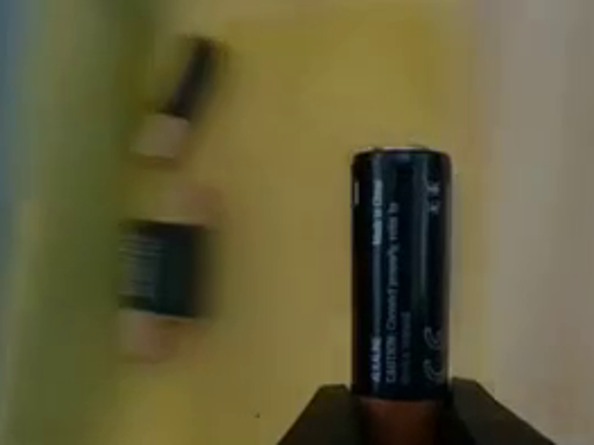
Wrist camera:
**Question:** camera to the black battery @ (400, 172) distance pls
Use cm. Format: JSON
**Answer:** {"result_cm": 9.6}

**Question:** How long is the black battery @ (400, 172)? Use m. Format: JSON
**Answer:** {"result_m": 0.033}

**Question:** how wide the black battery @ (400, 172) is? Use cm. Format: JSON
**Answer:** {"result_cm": 1.3}

